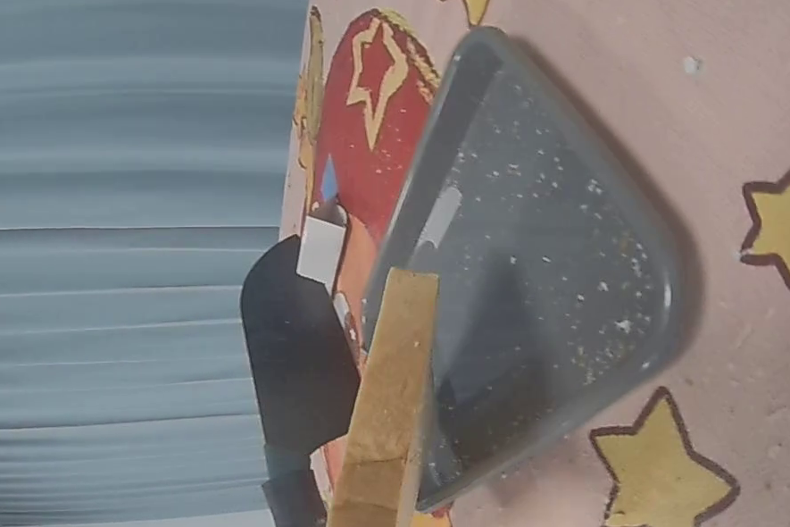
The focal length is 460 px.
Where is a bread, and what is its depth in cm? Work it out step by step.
Pixel: (388, 416)
Edges: (348, 432), (421, 450)
Size in the image = sqrt((421 - 348)**2 + (450 - 432)**2) = 75 px
Real size ~ 1.5 cm
Depth = focal length * real size / size in the image = 460 * 1.5 / 75 = 9.2 cm
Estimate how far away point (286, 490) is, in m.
0.233
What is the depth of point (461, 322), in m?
0.153
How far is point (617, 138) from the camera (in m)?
0.090
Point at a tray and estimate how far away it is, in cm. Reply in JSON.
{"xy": [570, 255], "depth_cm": 10.1}
